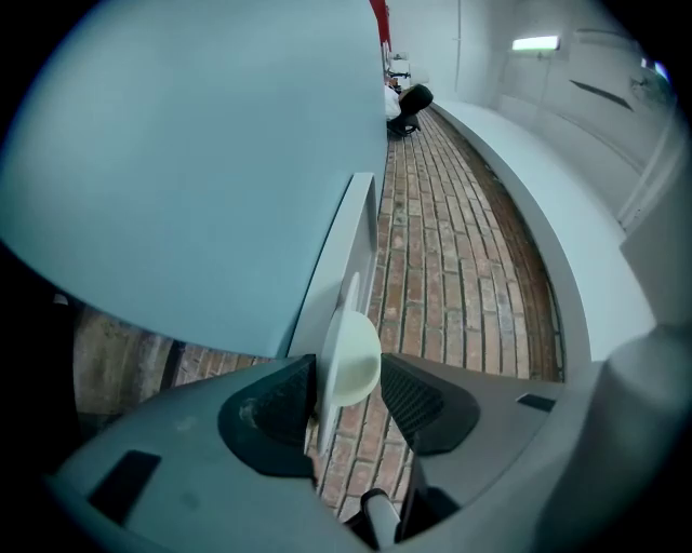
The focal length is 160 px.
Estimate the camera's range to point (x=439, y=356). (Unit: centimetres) Around 37.2 cm.
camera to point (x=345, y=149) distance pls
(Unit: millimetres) 191 mm, roughly.
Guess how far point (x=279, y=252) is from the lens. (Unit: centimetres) Roughly 10.1 cm.
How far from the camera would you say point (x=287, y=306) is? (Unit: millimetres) Somewhere near 115 mm.
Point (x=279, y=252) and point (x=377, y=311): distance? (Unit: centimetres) Looks like 39.7 cm.
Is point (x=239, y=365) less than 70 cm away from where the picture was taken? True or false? true
